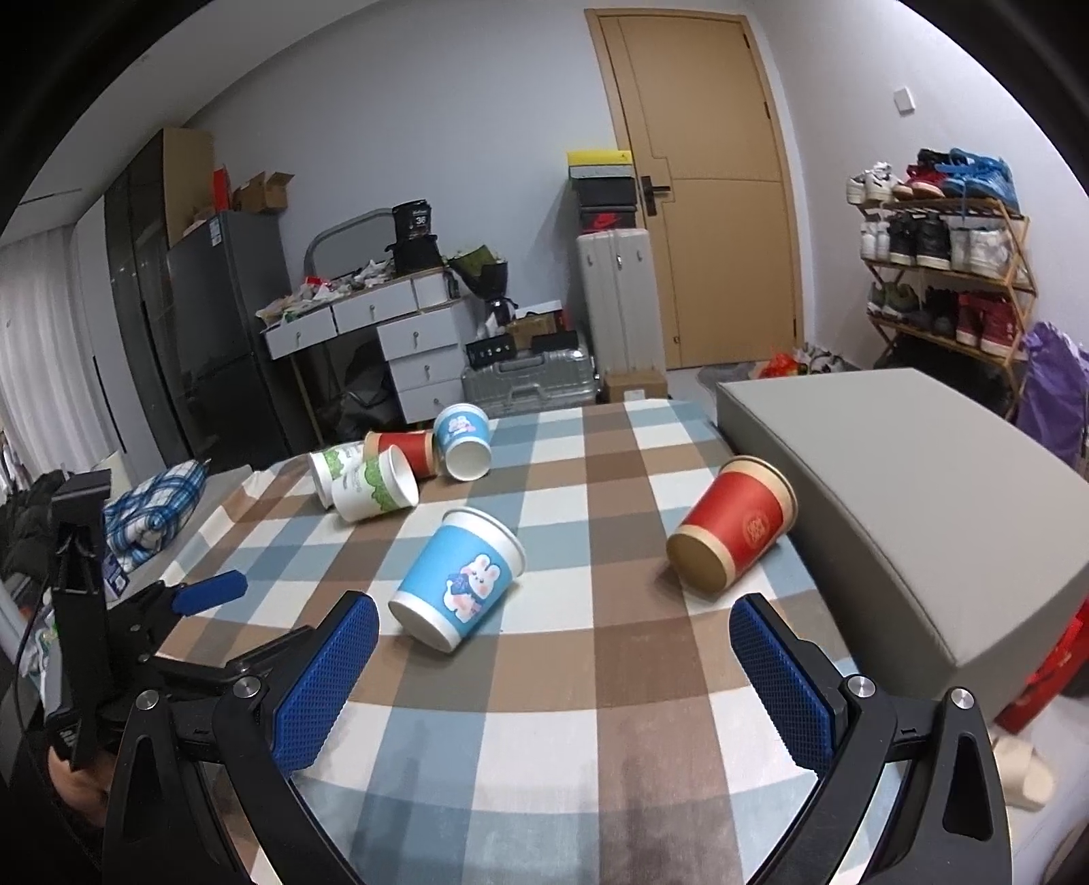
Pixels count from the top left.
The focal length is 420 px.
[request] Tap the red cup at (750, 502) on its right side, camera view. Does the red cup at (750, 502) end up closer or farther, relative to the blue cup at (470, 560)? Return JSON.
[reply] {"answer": "closer"}
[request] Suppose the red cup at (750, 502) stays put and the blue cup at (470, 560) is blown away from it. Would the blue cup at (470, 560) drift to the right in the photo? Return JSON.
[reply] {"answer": "no"}
